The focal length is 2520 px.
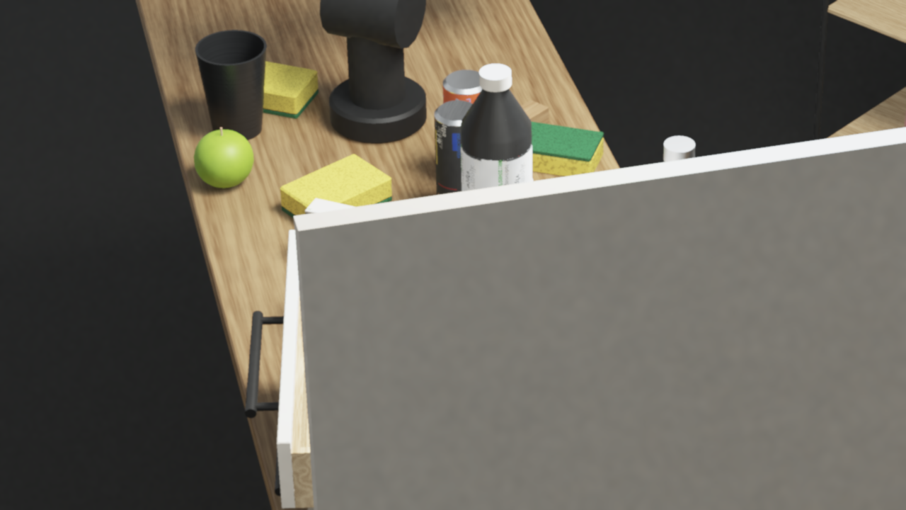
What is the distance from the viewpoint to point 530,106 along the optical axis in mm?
3039

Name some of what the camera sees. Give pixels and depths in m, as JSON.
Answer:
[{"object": "sponge", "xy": [565, 149], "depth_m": 2.945}]

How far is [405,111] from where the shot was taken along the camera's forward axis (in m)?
3.017

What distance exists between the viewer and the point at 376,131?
9.876 feet

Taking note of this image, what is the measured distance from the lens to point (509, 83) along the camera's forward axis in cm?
236.9

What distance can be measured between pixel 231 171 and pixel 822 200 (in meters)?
1.109

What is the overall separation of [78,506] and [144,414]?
228 millimetres

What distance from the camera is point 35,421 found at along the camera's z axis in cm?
380.6

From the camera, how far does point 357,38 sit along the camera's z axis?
297.4cm

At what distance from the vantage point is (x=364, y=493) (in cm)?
200.6

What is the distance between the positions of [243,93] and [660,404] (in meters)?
1.096

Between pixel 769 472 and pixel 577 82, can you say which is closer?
pixel 769 472

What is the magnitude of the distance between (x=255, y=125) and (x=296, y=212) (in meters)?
0.196

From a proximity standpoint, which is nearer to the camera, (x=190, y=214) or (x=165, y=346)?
(x=165, y=346)

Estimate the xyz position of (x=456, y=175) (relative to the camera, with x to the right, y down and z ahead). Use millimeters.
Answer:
(4, -90, 2842)

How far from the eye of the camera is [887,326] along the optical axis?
2.035m

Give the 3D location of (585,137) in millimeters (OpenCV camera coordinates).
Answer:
(156, -139, 2967)

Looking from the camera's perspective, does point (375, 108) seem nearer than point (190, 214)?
Yes
